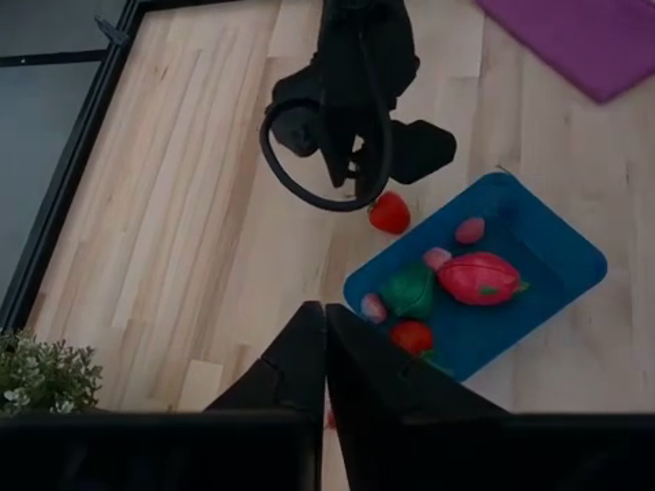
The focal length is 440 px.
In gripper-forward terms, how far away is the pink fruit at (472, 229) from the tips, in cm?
31.7 cm
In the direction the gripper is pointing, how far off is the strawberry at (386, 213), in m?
0.353 m
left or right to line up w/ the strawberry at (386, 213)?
right
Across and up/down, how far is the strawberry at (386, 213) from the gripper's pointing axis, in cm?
right: 9.7 cm / down: 6.6 cm
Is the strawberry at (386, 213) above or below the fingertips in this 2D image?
above
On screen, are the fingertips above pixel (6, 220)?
no
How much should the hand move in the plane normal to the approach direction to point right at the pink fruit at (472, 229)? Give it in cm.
right: 17.5 cm / down: 7.3 cm
